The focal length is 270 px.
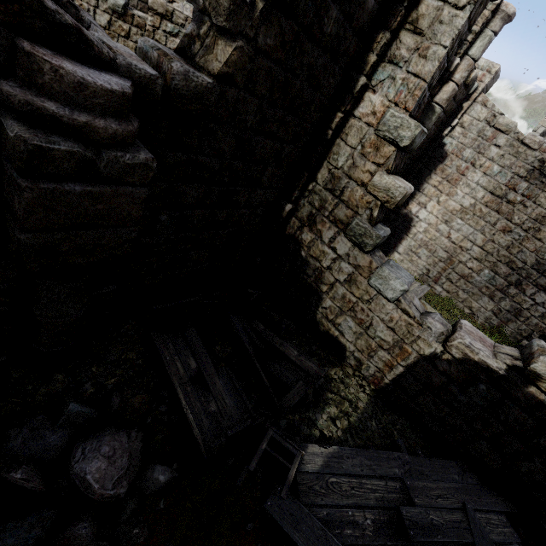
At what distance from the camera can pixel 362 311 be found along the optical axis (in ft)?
19.8

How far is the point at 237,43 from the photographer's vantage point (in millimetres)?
3162

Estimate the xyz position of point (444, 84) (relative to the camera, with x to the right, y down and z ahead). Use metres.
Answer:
(4.88, -5.39, 7.79)

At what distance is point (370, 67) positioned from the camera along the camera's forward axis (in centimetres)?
482

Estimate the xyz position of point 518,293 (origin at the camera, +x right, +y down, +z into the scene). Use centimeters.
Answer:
(1043, 89, 1161)

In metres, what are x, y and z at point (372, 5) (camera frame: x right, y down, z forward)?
(1.55, -4.16, 4.25)

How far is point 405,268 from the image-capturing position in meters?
14.0

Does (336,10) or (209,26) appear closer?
(209,26)

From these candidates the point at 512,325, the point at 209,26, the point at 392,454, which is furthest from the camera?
the point at 512,325

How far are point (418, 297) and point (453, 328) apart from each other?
4450mm

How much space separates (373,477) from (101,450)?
3.95 meters

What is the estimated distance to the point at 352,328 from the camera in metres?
6.26

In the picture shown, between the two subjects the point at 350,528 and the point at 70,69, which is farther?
the point at 350,528

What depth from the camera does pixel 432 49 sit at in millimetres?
4465

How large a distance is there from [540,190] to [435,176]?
3.70 metres

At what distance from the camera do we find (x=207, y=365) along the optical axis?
456cm

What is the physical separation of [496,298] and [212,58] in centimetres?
1427

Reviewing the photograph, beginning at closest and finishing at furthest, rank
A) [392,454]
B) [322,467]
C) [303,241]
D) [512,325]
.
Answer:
[322,467] → [392,454] → [303,241] → [512,325]

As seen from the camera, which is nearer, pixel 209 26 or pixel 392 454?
pixel 209 26

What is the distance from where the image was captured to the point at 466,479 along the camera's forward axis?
5.09 metres

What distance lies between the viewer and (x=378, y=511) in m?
3.97

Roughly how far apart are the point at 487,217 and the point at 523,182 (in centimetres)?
163

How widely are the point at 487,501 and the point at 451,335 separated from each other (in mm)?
2954
